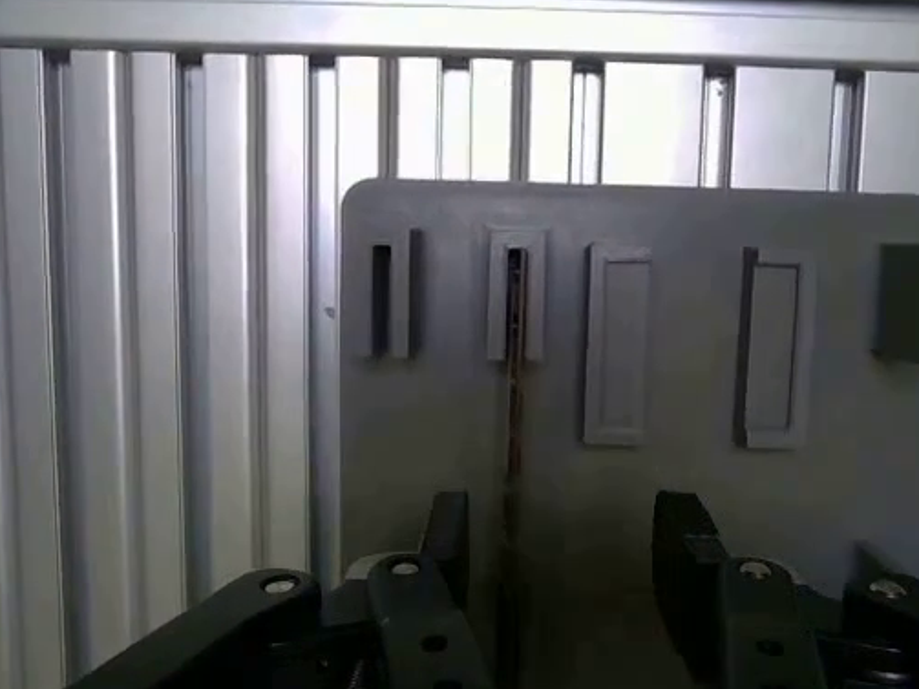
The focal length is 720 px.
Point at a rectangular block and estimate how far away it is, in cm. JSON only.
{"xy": [618, 269], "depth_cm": 20.6}
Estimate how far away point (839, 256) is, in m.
0.212
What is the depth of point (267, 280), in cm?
22.0
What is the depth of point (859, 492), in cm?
22.1
